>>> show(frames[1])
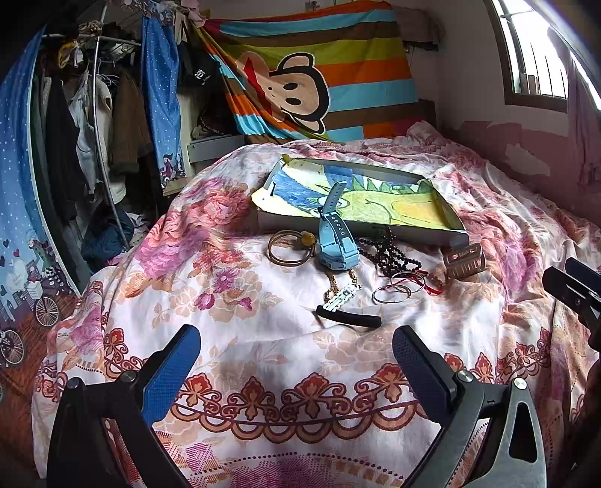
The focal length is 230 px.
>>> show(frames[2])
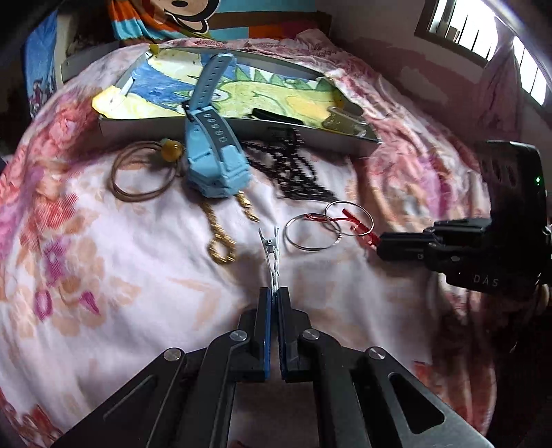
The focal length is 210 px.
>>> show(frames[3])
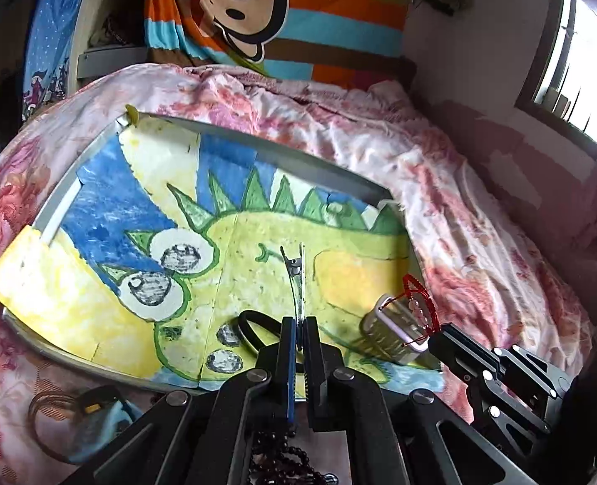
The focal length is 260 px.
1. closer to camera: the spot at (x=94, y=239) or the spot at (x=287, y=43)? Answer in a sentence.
Of the spot at (x=94, y=239) and the spot at (x=287, y=43), the lower depth value goes to the spot at (x=94, y=239).
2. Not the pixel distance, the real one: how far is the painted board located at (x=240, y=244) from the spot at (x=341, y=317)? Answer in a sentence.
Between the painted board located at (x=240, y=244) and the spot at (x=341, y=317), the distance is 10.8 centimeters.
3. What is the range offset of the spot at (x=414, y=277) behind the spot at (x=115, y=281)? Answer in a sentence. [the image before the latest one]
Along the optical axis, the spot at (x=414, y=277) is offset behind the spot at (x=115, y=281) by 4.0 centimeters.
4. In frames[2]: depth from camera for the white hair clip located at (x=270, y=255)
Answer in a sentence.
The white hair clip located at (x=270, y=255) has a depth from the camera of 14.3 centimeters.
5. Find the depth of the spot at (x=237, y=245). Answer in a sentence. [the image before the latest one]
Measured from the camera, the spot at (x=237, y=245) is 14.6 centimeters away.
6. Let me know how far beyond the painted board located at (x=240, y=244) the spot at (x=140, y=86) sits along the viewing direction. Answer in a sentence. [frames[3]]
The additional distance from the camera to the spot at (x=140, y=86), beyond the painted board located at (x=240, y=244), is 11.0 centimeters.
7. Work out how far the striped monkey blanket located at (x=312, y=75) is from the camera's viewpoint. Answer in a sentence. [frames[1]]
The striped monkey blanket located at (x=312, y=75) is at a depth of 126.2 centimeters.
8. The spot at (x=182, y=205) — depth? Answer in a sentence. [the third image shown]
The distance between the lens and the spot at (x=182, y=205) is 21.7 centimeters.
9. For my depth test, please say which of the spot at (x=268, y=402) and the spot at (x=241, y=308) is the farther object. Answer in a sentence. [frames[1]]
Between the spot at (x=268, y=402) and the spot at (x=241, y=308), the greater distance from the camera belongs to the spot at (x=241, y=308).
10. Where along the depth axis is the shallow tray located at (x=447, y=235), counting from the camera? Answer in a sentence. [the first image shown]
The depth of the shallow tray located at (x=447, y=235) is 30.7 centimeters.
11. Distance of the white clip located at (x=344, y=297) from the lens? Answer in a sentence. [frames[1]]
From where the picture was taken, the white clip located at (x=344, y=297) is about 24.7 centimeters away.
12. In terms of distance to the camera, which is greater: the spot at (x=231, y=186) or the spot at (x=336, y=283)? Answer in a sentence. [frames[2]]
Checking the spot at (x=231, y=186) against the spot at (x=336, y=283), the farther from the camera turns out to be the spot at (x=231, y=186).
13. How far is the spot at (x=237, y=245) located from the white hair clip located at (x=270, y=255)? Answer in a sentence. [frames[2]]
The spot at (x=237, y=245) and the white hair clip located at (x=270, y=255) are 2.4 centimeters apart.
